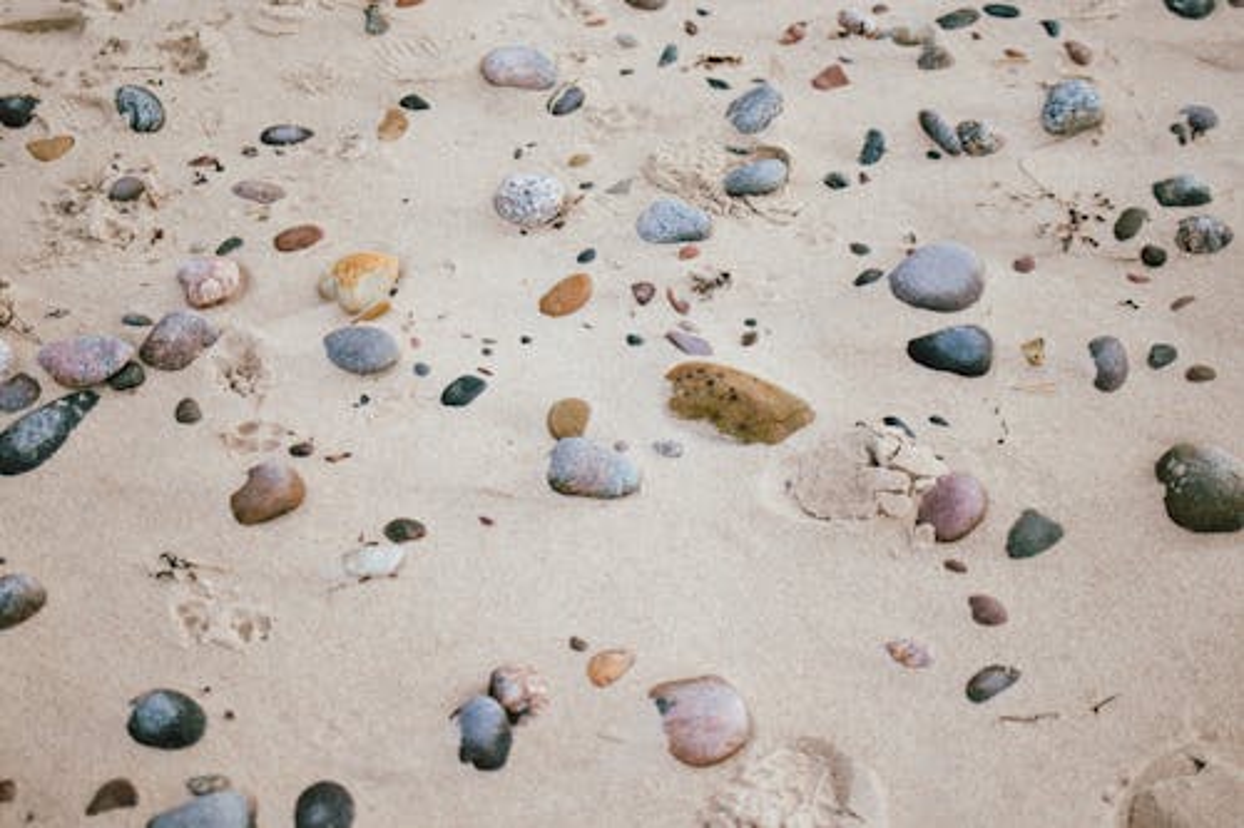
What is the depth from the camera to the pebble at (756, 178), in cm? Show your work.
Opposite edges: (723, 181), (788, 174)
True span across the view ≈ 4.5 cm
Span in pixels = √((788 − 723)² + (181 − 174)²) = 65 px
Focal length ≈ 1320 px
Distance = focal length × true span / span in pixels = 1320 × 4.5 / 65 = 91.4 cm
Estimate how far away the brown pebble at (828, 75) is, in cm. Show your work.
Opposite edges: (811, 84), (846, 73)
True span across the view ≈ 2.7 cm
Span in pixels = √((846 − 811)² + (84 − 73)²) = 37 px
Distance = focal length × true span / span in pixels = 1320 × 2.7 / 37 = 96.3 cm
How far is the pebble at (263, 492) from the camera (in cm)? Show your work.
Opposite edges: (230, 496), (306, 495)
True span across the view ≈ 4.2 cm
Span in pixels = √((306 − 230)² + (496 − 495)²) = 76 px
Distance = focal length × true span / span in pixels = 1320 × 4.2 / 76 = 72.9 cm
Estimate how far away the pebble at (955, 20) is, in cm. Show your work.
Opposite edges: (938, 26), (979, 11)
True span across the view ≈ 3.4 cm
Span in pixels = √((979 − 938)² + (26 − 11)²) = 44 px
Distance = focal length × true span / span in pixels = 1320 × 3.4 / 44 = 102.0 cm
